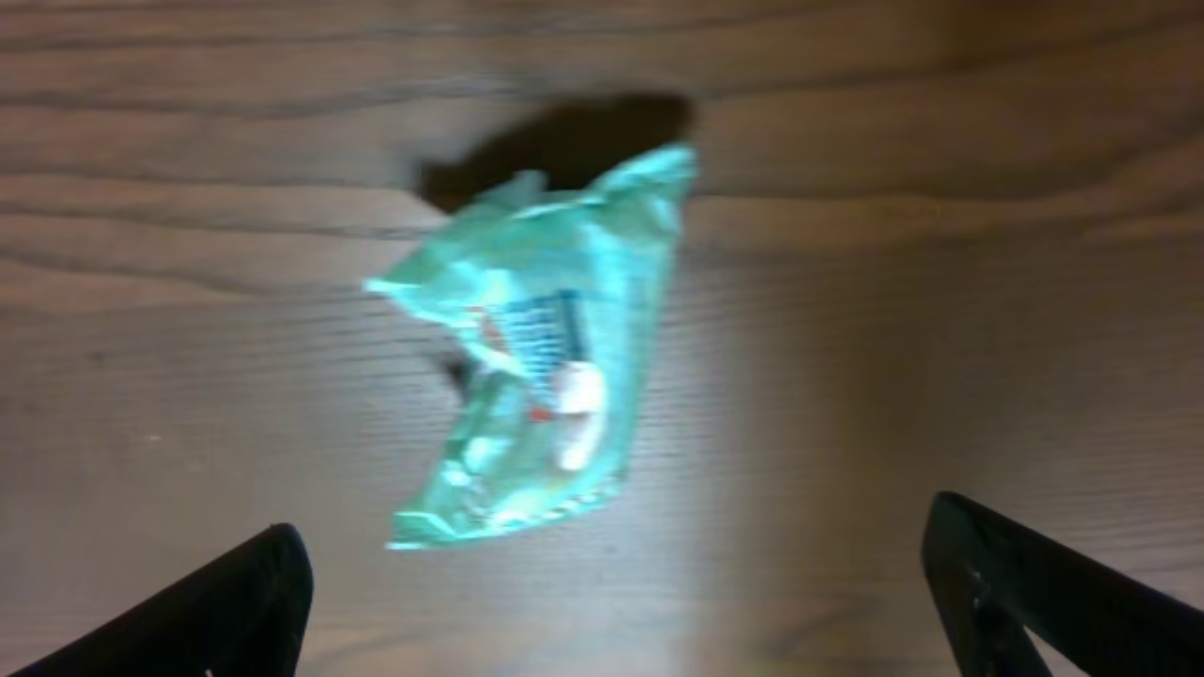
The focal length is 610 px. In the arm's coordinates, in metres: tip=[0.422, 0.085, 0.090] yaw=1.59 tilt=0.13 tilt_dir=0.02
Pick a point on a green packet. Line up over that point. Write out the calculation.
Green packet: at (540, 271)
Where the gripper would land: (597, 354)
Offset right in the picture ≈ -0.013 m
Offset up in the picture ≈ 0.021 m
Picture right, in the arm's axes = (cos(yaw), sin(yaw)) = (cos(1.59), sin(1.59)) = (-0.019, 1.000)
Picture up, in the arm's axes = (-sin(yaw), cos(yaw)) = (-1.000, -0.019)
Move = offset right · picture right + offset up · picture up = -0.013 · (-0.019, 1.000) + 0.021 · (-1.000, -0.019) = (-0.021, -0.013) m
Goal = tip + move = (0.422, 0.085) + (-0.021, -0.013) = (0.401, 0.072) m
Distance to move = √((-0.021)² + (-0.013)²) = 0.025 m
Already lined up (within 0.02 m)? 0.025 ≥ 0.02, so no
